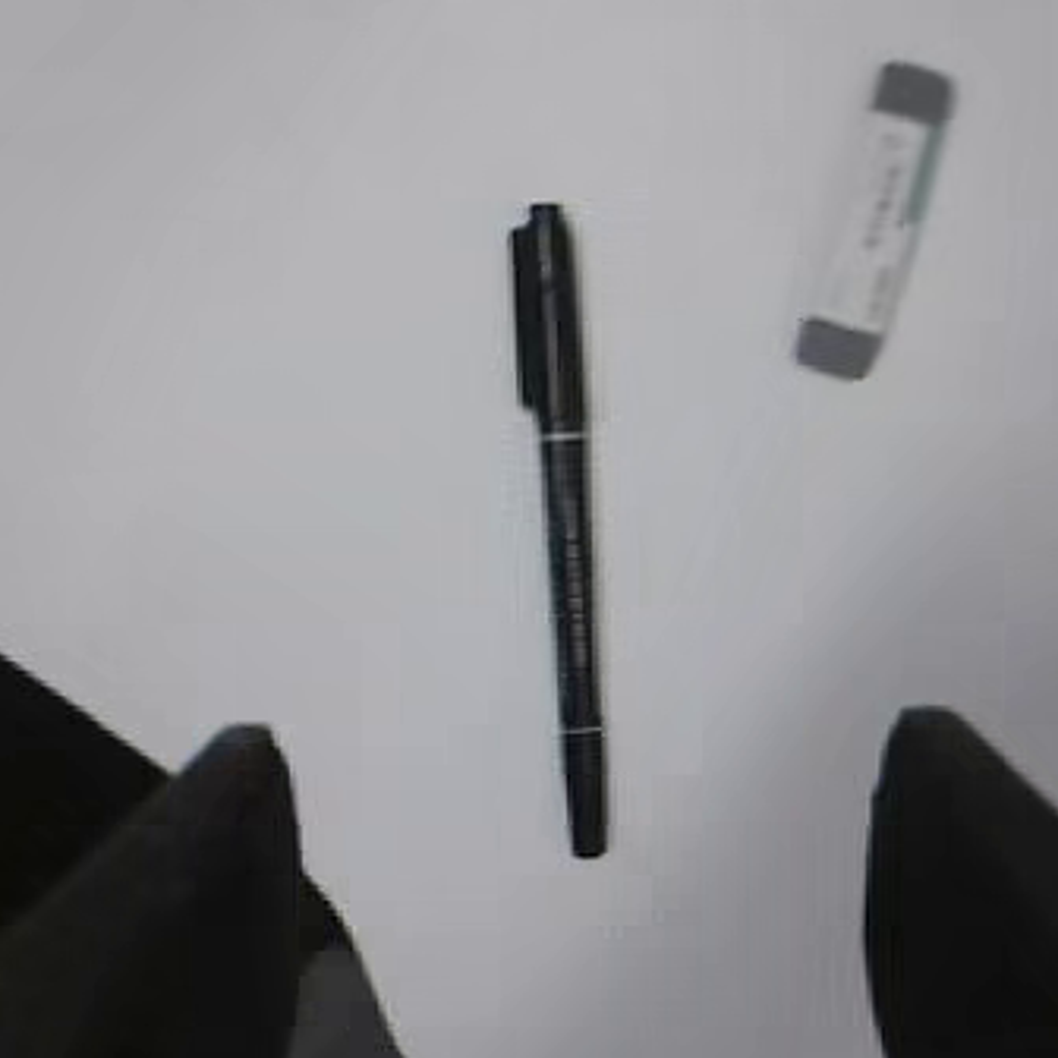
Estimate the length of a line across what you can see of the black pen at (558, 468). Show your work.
True size ≈ 13.4 cm
Edges: (536, 206), (592, 855)
Apparent size = √((592 − 536)² + (855 − 206)²) = 651 px
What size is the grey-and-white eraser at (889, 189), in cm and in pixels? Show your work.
True size ≈ 6.3 cm
Edges: (831, 376), (926, 72)
Apparent size = √((926 − 831)² + (376 − 72)²) = 318 px
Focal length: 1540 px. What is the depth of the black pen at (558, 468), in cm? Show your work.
Depth = focal length × true size / apparent size = 1540 × 13.4 / 651 = 31.7 cm
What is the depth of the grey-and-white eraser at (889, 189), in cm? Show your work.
Depth = focal length × true size / apparent size = 1540 × 6.3 / 318 = 30.5 cm
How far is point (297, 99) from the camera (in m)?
0.324
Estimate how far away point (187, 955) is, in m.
0.091
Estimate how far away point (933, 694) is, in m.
0.321
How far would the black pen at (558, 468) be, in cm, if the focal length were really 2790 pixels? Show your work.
Depth = focal length × true size / apparent size = 2790 × 13.4 / 651 = 57.4 cm
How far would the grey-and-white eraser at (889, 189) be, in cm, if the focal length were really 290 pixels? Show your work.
Depth = focal length × true size / apparent size = 290 × 6.3 / 318 = 5.7 cm
